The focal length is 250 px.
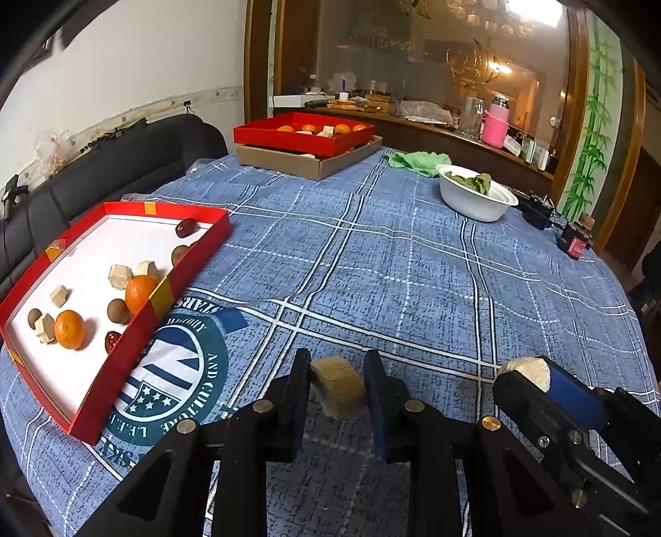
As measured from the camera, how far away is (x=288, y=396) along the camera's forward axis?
3.25 inches

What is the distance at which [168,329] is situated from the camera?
0.165 m

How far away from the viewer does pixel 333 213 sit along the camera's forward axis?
11.92 inches

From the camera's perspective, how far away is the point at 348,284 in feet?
0.705

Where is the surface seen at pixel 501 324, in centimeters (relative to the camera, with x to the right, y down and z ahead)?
(15.1, 2.7, 19.0)

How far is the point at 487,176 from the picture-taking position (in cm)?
32.8

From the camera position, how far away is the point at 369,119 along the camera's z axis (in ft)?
2.324

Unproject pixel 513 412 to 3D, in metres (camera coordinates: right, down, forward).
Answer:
(0.077, 0.051, 0.079)

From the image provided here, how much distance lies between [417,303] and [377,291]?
1.38 inches

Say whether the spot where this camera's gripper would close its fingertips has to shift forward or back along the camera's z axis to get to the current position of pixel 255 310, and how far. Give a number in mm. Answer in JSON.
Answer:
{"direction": "forward", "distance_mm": 53}

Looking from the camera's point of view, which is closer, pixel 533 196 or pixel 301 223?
pixel 301 223

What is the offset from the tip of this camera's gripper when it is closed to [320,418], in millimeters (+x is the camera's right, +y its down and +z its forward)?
(-6, 37, 3)

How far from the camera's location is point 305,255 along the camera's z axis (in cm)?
24.1

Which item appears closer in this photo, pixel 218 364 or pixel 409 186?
pixel 218 364

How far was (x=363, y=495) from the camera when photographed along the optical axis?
101 mm

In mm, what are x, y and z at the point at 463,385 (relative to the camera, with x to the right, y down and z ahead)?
(91, 64, 151)

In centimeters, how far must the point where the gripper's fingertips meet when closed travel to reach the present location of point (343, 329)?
5.2

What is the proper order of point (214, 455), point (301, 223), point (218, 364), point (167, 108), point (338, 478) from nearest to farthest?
point (214, 455) < point (338, 478) < point (218, 364) < point (301, 223) < point (167, 108)

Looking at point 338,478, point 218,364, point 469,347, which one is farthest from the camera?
point 469,347

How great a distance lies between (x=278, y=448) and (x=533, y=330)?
244mm

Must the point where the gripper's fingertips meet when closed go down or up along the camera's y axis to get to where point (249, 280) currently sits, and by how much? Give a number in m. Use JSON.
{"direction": "up", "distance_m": 0.046}

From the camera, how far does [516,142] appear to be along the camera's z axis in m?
0.578

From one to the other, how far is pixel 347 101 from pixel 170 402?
3.521 ft

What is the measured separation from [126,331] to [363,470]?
0.173m

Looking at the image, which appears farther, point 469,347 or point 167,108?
point 167,108

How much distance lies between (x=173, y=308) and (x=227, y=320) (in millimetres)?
61

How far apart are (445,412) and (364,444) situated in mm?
57
